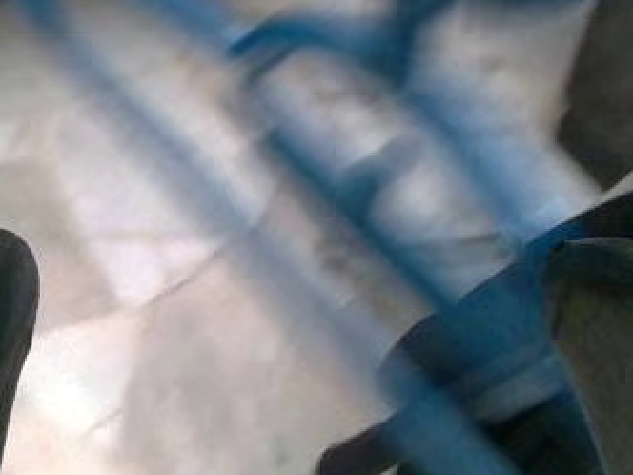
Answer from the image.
From the lens, the point at [128, 382] is about 89.5 cm away.
The distance separating the point at [576, 73] and the point at [113, 214] is roughly 65.6 cm.
The point at [576, 73] has a depth from the camera of 109.3 cm.
The scene depth at the point at [597, 309] is 9.5 cm.
From the viewpoint of this photo, the point at [611, 426] is 9.1 cm away.
Relative to the camera, the point at [102, 420] sits at a depth of 86.7 cm.
